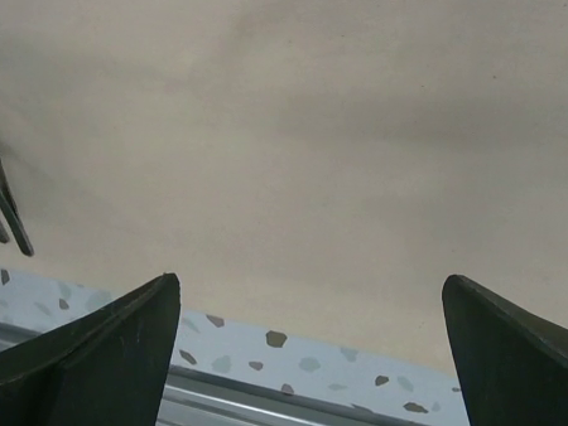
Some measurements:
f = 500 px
From the viewpoint of this shot, is the spot at (290, 269) under 47 centimeters away?
1. Yes
2. No
1. Yes
Give me the range from the camera to the spot at (319, 253).
1. 24.0 centimeters
2. 12.1 centimeters
1. 24.0 centimeters
Which is farther away in this picture, the spot at (304, 223) or the spot at (492, 138)?
1. the spot at (304, 223)
2. the spot at (492, 138)
1. the spot at (304, 223)
camera to the spot at (360, 293) distance pls
1. 24.2 centimeters
2. 48.6 centimeters
1. 24.2 centimeters
Where along the depth axis is the spot at (249, 204), counting from the camera?
1. 24.2 centimeters
2. 173.5 centimeters
3. 46.6 centimeters
4. 90.0 centimeters
1. 24.2 centimeters
